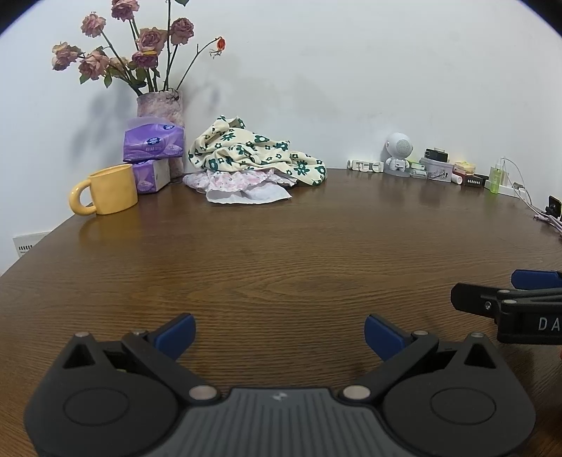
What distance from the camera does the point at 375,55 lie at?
1.938 ft

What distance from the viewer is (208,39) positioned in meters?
0.539

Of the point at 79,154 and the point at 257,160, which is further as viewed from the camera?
the point at 79,154

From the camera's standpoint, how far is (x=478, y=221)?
15.62 inches

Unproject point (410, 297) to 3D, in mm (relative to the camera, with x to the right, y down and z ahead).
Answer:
(114, 37, 209)

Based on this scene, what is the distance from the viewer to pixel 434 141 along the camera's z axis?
2.398ft

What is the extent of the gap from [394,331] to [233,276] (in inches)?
6.37

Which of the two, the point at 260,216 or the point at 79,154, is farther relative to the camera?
the point at 79,154

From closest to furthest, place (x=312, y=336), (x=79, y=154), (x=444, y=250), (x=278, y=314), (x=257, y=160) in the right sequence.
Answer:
(x=312, y=336) → (x=278, y=314) → (x=444, y=250) → (x=257, y=160) → (x=79, y=154)

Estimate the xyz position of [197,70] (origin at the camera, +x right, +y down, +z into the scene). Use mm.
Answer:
(-237, -527, 587)

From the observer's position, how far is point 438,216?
40.4 centimetres

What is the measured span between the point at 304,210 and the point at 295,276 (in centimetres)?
18.5

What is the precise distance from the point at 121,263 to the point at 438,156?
88.5 centimetres

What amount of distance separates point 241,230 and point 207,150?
0.837ft

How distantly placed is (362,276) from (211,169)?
1.239ft

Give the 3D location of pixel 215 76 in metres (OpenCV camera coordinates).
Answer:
(-0.184, -0.506, 0.603)

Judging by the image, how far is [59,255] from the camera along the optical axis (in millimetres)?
272

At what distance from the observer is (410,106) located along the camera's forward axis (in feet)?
2.210

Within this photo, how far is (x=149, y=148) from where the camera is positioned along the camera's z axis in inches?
18.52

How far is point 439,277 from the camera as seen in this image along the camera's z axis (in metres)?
0.236

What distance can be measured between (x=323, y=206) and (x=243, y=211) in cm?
12.7

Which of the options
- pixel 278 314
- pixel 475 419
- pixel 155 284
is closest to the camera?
pixel 475 419

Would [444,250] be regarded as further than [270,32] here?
No
